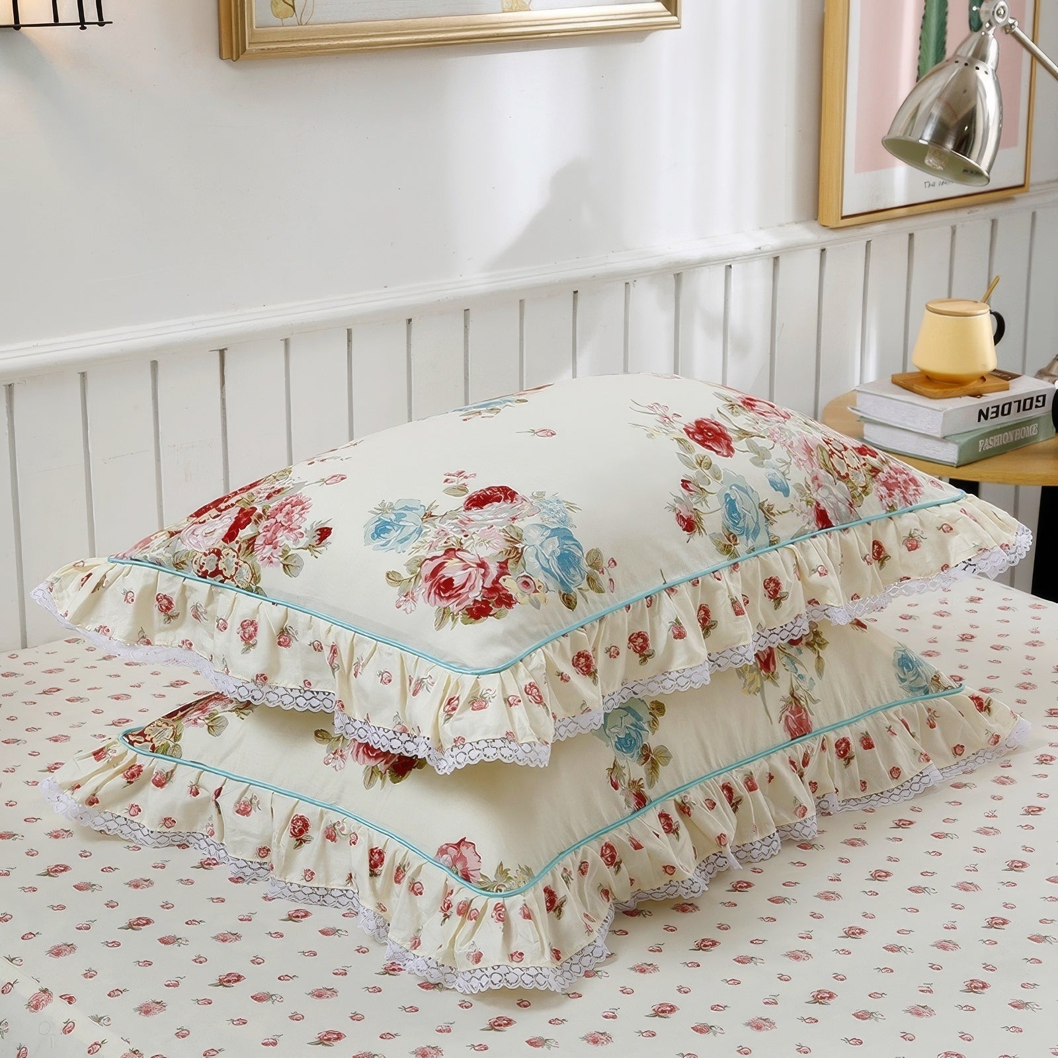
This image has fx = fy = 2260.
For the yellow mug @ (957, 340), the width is 0.4 feet.
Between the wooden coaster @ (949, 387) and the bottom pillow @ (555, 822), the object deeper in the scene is the wooden coaster.
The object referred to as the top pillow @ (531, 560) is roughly 2.4 feet long.
